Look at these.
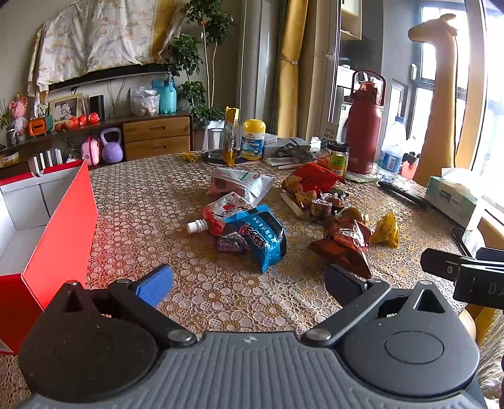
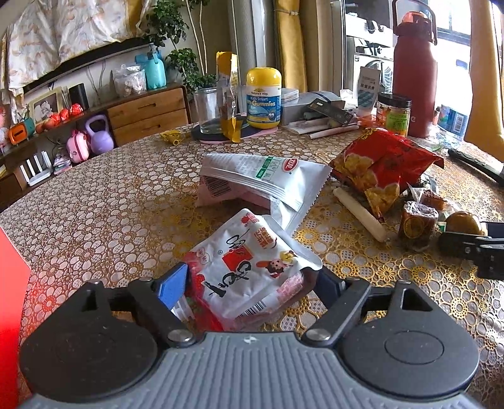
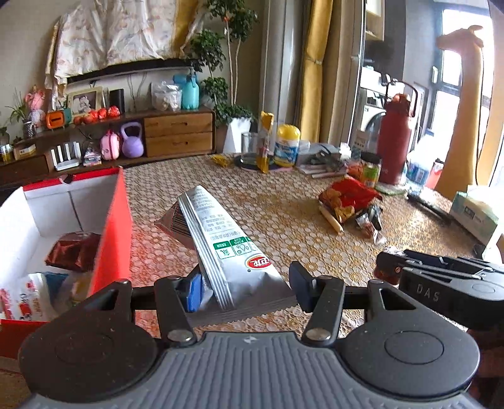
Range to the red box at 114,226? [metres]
Around 0.222m
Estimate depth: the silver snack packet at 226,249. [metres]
Around 0.128m
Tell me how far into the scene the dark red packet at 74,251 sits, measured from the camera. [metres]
Around 0.237m
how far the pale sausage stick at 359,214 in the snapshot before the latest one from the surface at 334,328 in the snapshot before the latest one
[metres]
Around 0.153m
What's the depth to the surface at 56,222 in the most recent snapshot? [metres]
Around 0.302m
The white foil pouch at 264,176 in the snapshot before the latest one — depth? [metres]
Around 0.182m
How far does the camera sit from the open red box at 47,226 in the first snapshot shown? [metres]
Around 0.143m
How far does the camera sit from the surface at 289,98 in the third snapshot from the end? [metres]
Around 1.562m
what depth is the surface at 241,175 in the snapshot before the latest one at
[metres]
Around 0.187m
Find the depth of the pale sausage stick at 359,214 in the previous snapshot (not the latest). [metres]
Around 0.194m
